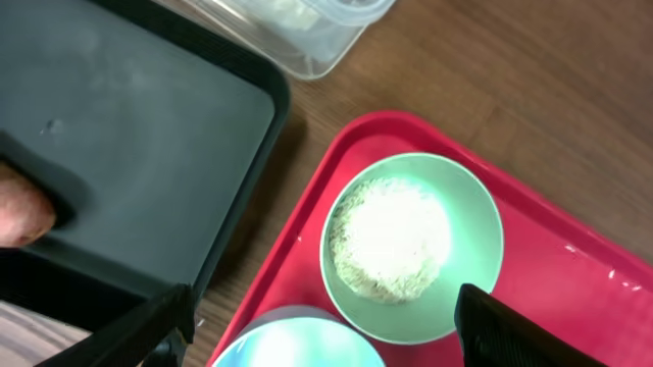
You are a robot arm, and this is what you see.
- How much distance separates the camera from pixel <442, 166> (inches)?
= 8.3
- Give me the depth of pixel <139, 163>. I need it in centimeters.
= 22.3
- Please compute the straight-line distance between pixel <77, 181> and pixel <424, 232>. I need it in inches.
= 9.5
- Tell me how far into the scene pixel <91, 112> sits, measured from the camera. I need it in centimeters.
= 21.6
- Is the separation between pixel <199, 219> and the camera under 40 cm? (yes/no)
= yes
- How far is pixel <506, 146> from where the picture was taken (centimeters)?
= 26.6
